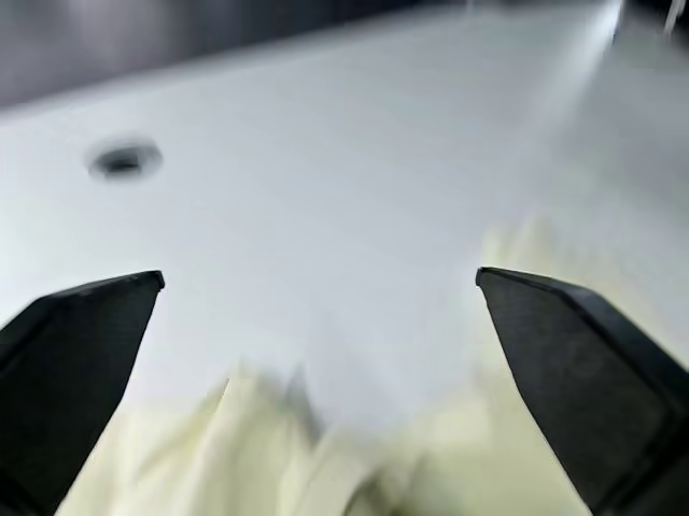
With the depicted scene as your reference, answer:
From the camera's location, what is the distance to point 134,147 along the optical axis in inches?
13.84

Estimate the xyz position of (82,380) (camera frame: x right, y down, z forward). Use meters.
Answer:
(-0.056, 0.023, 0.070)

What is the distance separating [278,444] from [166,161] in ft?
1.008

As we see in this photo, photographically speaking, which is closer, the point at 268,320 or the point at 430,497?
the point at 430,497

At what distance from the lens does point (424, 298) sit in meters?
0.240

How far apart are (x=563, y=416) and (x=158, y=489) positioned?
169 millimetres

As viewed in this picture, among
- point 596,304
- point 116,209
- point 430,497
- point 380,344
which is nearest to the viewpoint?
point 596,304

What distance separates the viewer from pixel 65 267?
9.30 inches

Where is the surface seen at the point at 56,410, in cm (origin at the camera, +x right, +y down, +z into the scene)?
(-5.5, 2.7, 6.2)

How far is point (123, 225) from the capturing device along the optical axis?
27.2cm

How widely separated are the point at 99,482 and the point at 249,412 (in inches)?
2.77

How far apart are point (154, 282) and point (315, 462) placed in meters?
0.119

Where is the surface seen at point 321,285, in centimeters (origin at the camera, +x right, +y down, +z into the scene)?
(-1.6, 1.0, 24.2)

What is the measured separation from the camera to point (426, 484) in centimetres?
16.1

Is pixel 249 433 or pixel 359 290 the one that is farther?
pixel 359 290

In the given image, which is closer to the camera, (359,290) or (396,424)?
(396,424)

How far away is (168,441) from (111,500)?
0.031 m

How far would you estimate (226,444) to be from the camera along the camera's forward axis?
16.4cm

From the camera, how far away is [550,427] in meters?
0.070

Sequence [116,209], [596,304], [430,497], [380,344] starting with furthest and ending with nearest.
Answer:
[116,209]
[380,344]
[430,497]
[596,304]

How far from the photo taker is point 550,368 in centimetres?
7.0

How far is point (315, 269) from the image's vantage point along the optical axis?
25.2 cm

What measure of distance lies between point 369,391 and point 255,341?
0.253 ft
